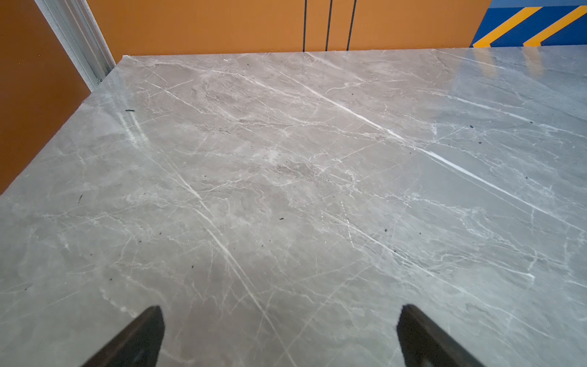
Along the camera's viewing axis, the spot at (507, 4) is 38.2 cm out.
distance from the spot at (513, 356) to the spot at (133, 325) is roughly 19.9 cm
Of the spot at (133, 325) and the spot at (54, 50), the one sitting further away is the spot at (54, 50).
In camera coordinates, the spot at (513, 356) has a depth of 15.1 cm.
Between the spot at (554, 75) and the spot at (58, 315), the object deeper in the scene is the spot at (554, 75).
In camera coordinates, the spot at (546, 98) has a depth of 32.3 cm.
The straight-line distance between the spot at (546, 98) and the spot at (58, 315) is 53.2 cm.
